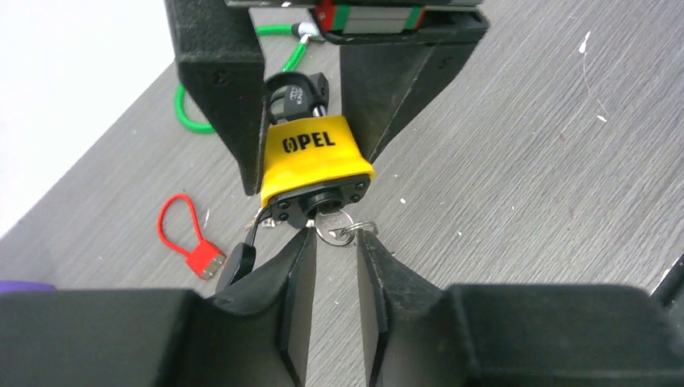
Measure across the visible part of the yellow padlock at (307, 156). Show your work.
True size: about 4.0 cm
Endpoints: (264, 168), (356, 143)
Size in the image = sqrt((356 - 264)^2 + (168 - 143)^2) = 95 px
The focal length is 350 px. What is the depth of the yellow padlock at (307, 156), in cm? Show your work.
Depth = focal length * true size / size in the image = 350 * 4.0 / 95 = 14.7 cm
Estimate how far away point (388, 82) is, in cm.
13.2
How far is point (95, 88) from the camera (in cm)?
57.7
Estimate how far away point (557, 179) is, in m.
0.294
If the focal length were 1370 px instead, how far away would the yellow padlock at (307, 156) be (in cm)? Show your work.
Depth = focal length * true size / size in the image = 1370 * 4.0 / 95 = 57.7 cm
